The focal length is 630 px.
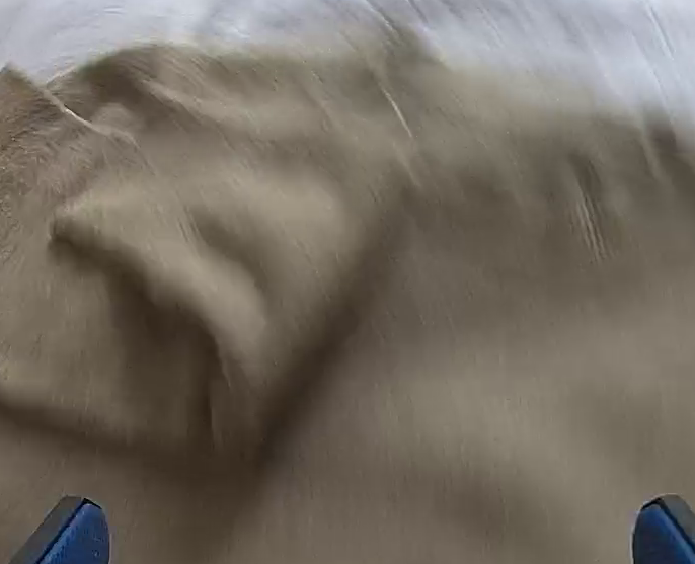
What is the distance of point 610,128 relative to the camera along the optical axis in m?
0.223

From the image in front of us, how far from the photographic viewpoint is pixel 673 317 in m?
0.194

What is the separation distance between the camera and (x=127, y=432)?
19.3 centimetres

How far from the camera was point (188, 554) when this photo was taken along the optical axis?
0.576ft

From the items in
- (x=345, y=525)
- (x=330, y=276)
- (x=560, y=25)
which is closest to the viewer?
(x=345, y=525)

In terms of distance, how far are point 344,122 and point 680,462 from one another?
174 millimetres

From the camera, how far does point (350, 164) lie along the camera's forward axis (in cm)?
22.8

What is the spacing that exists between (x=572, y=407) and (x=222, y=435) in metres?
0.112

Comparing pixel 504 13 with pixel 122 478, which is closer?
pixel 122 478

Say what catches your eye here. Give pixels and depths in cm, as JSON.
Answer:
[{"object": "tan knit sweater", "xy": [486, 446], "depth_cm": 18.2}]

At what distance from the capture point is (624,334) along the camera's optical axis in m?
0.193

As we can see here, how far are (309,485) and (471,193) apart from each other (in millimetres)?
116

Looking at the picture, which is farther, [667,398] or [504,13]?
[504,13]

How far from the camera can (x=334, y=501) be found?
17.9 cm

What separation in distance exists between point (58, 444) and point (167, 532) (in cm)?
5.1

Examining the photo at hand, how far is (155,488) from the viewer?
185 millimetres

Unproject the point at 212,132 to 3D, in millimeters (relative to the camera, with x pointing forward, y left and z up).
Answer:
(241, 54, 61)

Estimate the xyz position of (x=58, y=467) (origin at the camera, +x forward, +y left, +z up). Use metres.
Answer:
(0.189, 0.100, -0.062)
